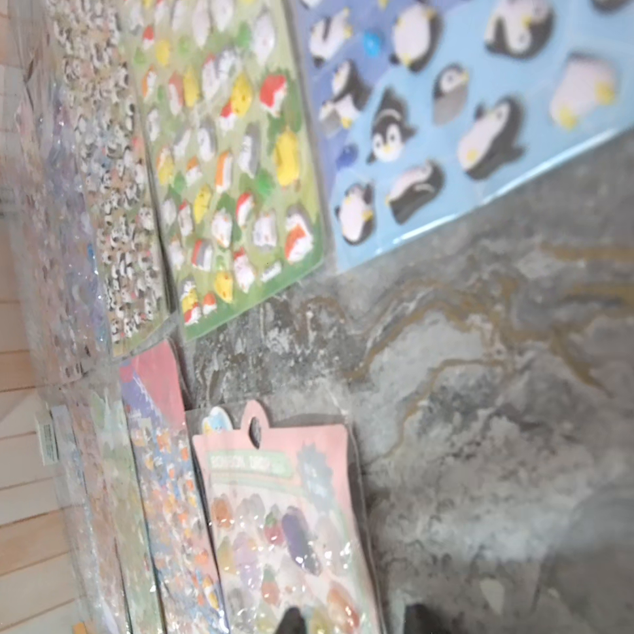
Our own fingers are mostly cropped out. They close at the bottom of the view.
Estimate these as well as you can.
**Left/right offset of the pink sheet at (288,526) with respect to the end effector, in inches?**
Estimate: 0.9in left.

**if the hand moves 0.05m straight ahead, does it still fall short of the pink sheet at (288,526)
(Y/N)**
N.

